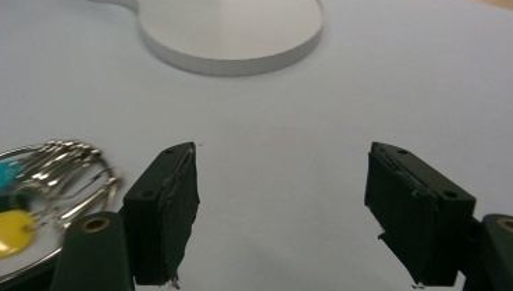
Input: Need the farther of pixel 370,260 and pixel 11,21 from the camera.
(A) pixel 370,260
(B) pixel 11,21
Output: (B) pixel 11,21
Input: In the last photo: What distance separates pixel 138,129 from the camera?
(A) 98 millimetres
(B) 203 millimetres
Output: (B) 203 millimetres
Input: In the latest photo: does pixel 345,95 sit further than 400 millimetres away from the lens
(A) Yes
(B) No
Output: (B) No
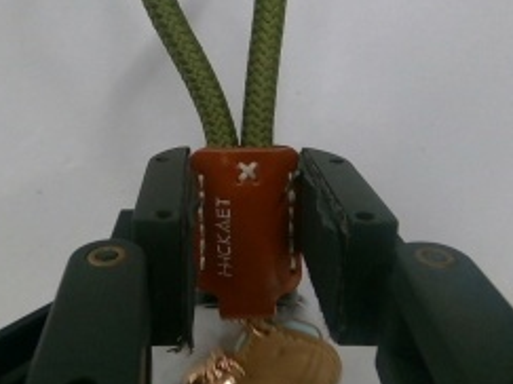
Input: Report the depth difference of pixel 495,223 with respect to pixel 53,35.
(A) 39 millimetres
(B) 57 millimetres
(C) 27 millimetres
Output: (C) 27 millimetres
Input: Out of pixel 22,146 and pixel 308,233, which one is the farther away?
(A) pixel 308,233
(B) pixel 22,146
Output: (B) pixel 22,146
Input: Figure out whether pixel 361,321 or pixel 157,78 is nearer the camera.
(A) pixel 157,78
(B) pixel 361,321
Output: (B) pixel 361,321
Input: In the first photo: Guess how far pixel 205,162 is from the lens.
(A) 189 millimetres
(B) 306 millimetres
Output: (A) 189 millimetres
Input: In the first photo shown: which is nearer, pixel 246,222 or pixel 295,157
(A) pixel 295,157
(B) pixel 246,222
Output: (B) pixel 246,222
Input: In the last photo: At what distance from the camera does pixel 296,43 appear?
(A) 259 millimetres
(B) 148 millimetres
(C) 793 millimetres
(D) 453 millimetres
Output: (B) 148 millimetres
